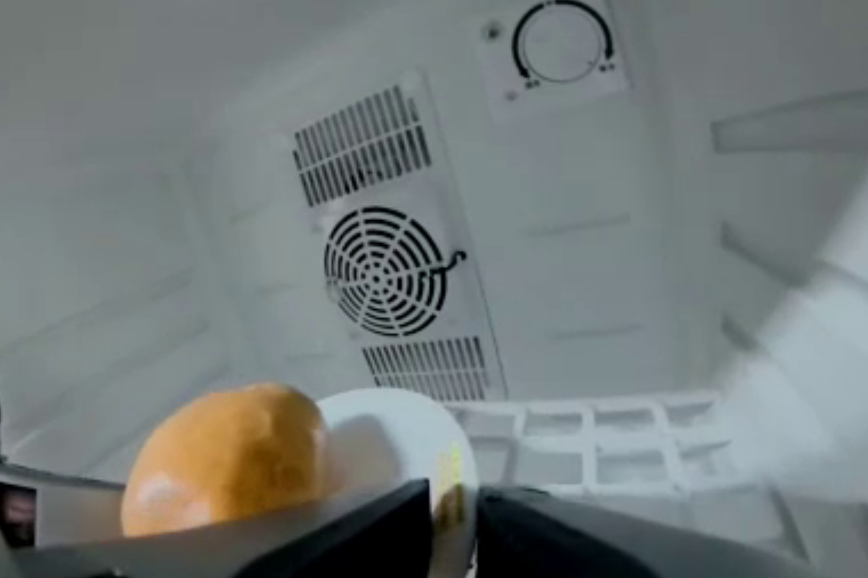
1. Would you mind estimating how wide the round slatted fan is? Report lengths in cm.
7.6 cm
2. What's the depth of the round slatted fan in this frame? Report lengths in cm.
18.8 cm
